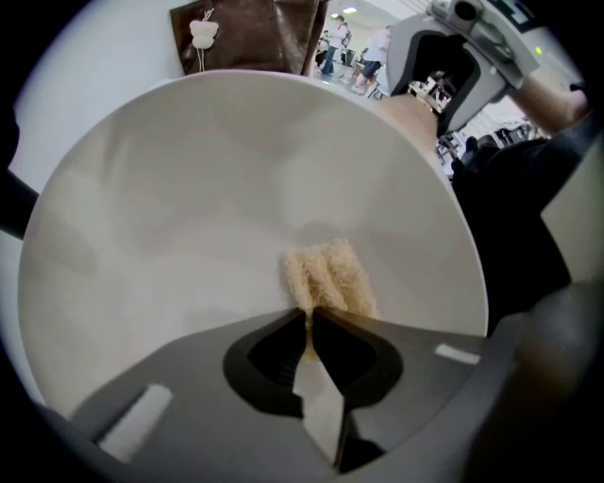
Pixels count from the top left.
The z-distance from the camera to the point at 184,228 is 97mm.
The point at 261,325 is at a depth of 79mm.
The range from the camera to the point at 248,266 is 112mm.
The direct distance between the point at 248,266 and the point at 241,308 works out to 35mm.
